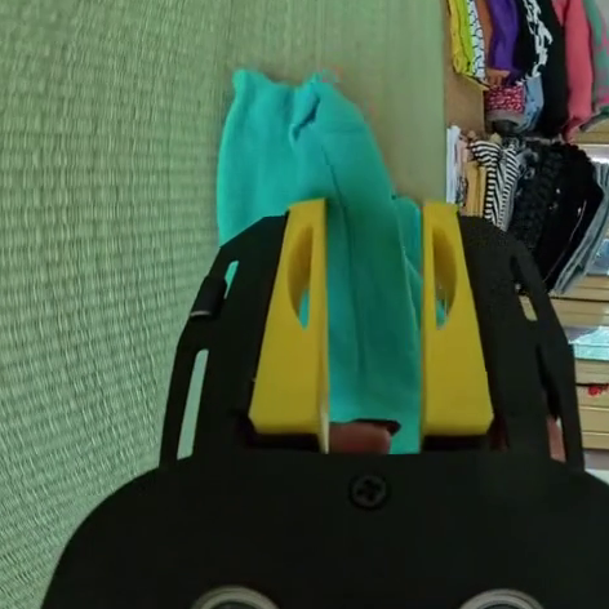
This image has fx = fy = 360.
What's the range from the camera to the spot at pixel (579, 172), in m? No need to be exact. 0.70
What's the range from the camera to the spot at pixel (134, 234), in m? No need to be exact. 0.14
What's the range from the camera to the spot at pixel (101, 310), in m? No need to be exact. 0.14
What's the range from the camera to the spot at pixel (600, 218), in m? No need to be exact. 0.71
